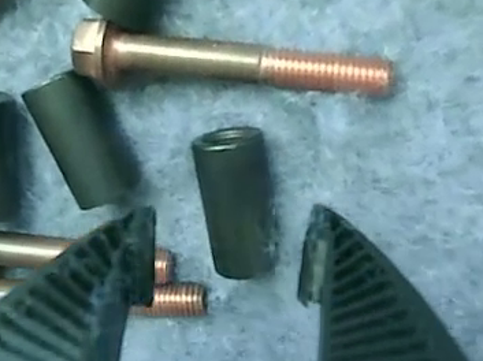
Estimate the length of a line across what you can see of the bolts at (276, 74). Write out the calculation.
Actual size ≈ 7.4 cm
Edges: (73, 47), (390, 90)
Size in the image = √((390 - 73)² + (90 - 47)²) = 320 px
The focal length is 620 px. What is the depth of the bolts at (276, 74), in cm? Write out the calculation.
Depth = focal length · actual size / size in the image = 620 · 7.4 / 320 = 14.3 cm
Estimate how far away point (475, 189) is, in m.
0.143
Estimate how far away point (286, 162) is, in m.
0.155
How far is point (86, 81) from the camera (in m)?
0.156
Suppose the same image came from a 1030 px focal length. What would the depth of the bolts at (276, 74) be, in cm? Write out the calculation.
Depth = focal length · actual size / size in the image = 1030 · 7.4 / 320 = 23.8 cm
